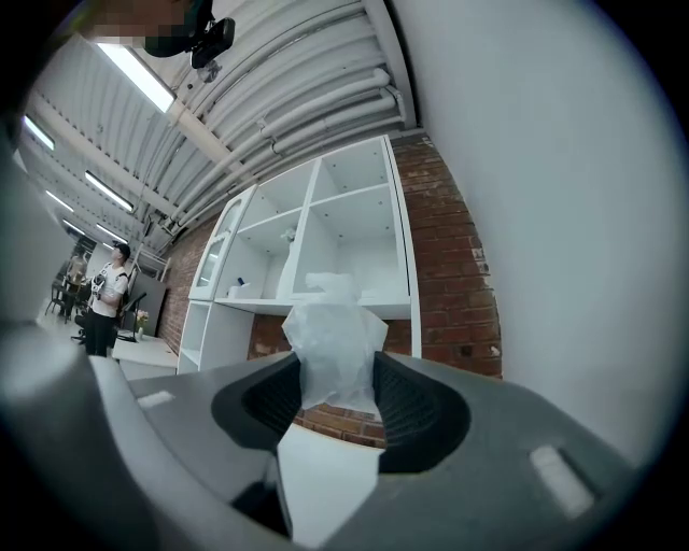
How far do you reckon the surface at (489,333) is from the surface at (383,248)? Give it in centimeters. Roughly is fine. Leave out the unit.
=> 48
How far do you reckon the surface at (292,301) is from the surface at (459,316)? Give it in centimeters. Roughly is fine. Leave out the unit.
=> 54
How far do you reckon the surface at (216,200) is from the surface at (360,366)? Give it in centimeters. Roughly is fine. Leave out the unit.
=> 233
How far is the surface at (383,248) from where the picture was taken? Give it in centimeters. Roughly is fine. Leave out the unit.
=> 60
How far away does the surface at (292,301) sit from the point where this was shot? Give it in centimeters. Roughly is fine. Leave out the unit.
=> 38
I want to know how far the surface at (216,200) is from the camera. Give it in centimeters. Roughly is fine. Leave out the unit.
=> 159
